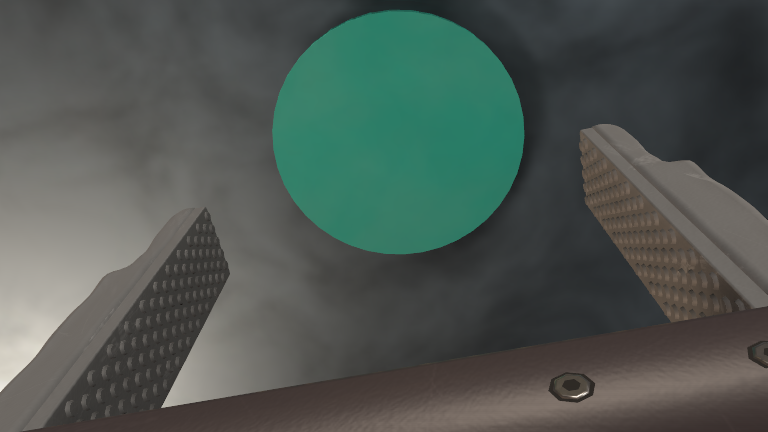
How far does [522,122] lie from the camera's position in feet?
0.795

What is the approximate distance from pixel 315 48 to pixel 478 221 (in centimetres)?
9.6

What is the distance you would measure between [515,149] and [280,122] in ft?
0.308

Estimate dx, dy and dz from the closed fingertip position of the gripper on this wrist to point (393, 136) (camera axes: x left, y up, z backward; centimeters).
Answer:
(0.0, 2.8, -6.0)

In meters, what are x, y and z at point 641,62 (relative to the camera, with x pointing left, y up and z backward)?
(-0.099, 0.059, -0.238)

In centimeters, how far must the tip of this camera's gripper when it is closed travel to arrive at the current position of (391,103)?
6.8

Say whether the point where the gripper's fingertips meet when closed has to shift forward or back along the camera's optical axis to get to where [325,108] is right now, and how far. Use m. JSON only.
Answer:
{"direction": "forward", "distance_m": 0.056}

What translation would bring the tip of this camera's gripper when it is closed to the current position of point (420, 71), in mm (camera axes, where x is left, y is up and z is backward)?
(-11, 52, -49)

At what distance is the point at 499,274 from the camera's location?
0.908ft

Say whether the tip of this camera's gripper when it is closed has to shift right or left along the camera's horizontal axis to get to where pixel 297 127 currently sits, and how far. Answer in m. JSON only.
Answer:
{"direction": "left", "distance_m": 0.038}

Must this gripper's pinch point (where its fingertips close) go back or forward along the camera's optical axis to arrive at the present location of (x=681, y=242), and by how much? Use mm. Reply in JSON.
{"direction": "back", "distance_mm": 74}

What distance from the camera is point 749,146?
250 mm

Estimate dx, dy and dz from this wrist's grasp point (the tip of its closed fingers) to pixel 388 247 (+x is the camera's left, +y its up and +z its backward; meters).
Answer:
(0.001, -0.017, -0.080)

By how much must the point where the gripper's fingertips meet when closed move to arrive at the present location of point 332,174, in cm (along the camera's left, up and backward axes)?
(2.4, 1.4, -6.7)

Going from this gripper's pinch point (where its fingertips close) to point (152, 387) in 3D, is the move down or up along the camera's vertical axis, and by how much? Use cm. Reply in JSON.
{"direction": "down", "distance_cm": 4.1}

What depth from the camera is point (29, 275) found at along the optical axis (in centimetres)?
28.3

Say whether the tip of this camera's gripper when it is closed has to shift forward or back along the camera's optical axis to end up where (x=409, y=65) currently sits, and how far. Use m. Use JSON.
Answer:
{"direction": "forward", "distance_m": 0.049}

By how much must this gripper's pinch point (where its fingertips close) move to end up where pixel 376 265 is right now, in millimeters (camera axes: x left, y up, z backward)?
(7, -25, -91)

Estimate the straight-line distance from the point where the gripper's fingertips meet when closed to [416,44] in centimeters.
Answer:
7.6

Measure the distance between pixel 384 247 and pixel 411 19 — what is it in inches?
3.71
